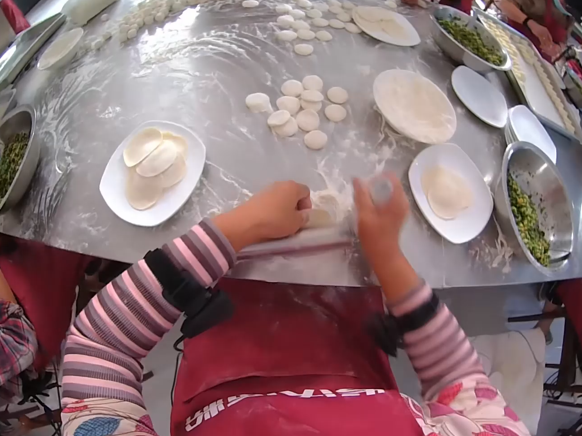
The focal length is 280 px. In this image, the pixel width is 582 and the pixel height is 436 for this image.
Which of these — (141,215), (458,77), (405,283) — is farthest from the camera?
(458,77)

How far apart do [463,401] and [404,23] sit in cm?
84.2

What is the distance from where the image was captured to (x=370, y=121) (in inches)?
18.99

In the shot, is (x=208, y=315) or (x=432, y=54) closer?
(x=208, y=315)

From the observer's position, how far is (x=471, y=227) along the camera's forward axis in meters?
0.430

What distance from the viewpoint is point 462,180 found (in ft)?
1.455

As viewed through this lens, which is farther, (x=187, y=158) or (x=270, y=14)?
(x=270, y=14)

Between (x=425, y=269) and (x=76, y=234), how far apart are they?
608mm

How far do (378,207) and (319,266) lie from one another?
5.32 inches

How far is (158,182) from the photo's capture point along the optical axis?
15.82 inches

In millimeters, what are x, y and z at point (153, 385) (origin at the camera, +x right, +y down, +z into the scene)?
(-566, 674, 865)

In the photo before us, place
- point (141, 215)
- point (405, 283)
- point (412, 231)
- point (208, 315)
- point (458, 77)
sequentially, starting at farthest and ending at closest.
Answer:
point (458, 77) > point (412, 231) > point (141, 215) > point (405, 283) > point (208, 315)

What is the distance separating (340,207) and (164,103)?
391 mm

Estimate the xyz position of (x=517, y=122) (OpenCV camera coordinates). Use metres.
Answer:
(0.552, -0.237, 0.475)

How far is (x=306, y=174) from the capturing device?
1.430ft

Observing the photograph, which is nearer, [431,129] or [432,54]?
[431,129]

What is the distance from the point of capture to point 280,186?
0.323 metres

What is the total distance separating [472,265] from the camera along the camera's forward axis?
16.61 inches

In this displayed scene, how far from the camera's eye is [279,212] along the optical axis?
31.3 centimetres

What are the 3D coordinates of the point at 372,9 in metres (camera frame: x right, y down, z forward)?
(0.214, -0.573, 0.569)

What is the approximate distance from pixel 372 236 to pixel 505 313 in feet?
4.739

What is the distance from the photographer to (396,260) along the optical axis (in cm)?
32.3

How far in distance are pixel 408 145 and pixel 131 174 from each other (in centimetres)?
49.9
